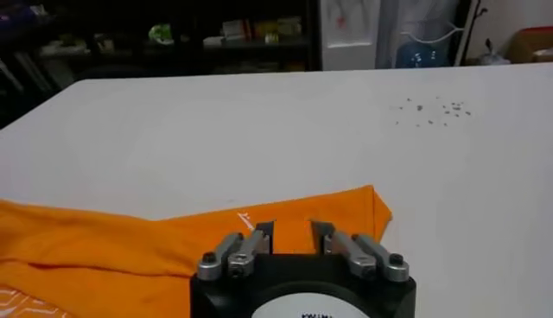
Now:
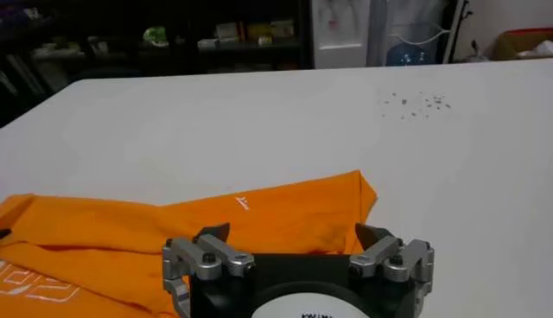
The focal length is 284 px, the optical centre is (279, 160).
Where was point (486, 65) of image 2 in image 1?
[509, 68]
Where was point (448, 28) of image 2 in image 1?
[462, 26]
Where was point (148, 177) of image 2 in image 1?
[146, 187]
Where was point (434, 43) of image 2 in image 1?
[446, 42]
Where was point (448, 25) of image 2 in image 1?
[461, 23]
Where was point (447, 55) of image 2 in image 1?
[459, 54]
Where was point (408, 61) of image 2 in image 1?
[419, 60]
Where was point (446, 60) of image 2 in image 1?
[458, 60]
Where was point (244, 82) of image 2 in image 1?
[249, 84]
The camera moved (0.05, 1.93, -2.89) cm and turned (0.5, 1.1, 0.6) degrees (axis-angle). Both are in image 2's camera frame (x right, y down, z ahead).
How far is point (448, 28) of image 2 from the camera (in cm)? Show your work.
Match in image 1: (462, 26)
Lens distortion: small
Without the rotation = (462, 26) rotated by (-0.5, -1.1, -0.6) degrees = (452, 29)
Disparity in x = 452 - 448 = 4 px, too small to triangulate
Depth by eye: about 154.2 cm
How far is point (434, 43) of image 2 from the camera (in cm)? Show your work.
Match in image 1: (446, 42)
Lens distortion: small
Without the rotation = (446, 42) rotated by (-0.5, -1.1, -0.6) degrees = (437, 44)
Disparity in x = 437 - 434 = 3 px, too small to triangulate
Depth by eye: about 161.5 cm
